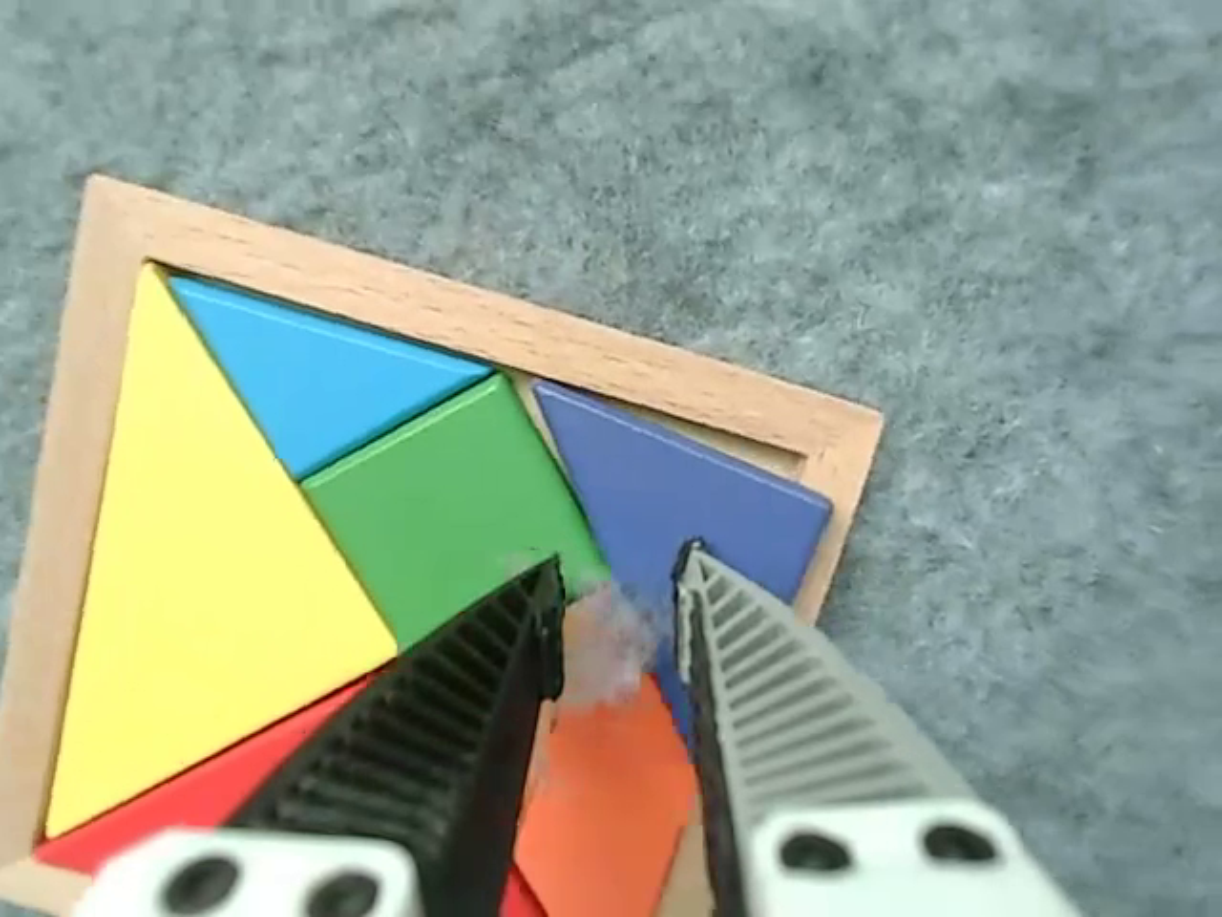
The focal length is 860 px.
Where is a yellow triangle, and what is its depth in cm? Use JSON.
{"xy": [226, 616], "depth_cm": 13.3}
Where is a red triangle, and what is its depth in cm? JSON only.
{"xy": [201, 797], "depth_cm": 13.7}
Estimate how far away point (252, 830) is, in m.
0.078
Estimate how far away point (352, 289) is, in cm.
12.7
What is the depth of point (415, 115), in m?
0.130
